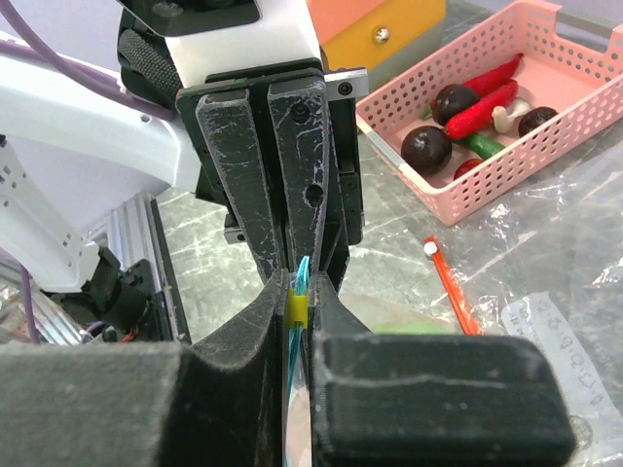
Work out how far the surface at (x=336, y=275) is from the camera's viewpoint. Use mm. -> 189 mm.
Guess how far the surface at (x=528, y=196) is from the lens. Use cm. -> 44.8 cm.
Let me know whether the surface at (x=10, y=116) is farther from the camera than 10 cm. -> Yes.
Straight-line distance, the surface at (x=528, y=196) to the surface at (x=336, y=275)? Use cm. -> 35.8 cm.
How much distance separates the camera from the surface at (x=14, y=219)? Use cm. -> 36.0 cm.
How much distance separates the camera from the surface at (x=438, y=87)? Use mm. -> 561 mm.
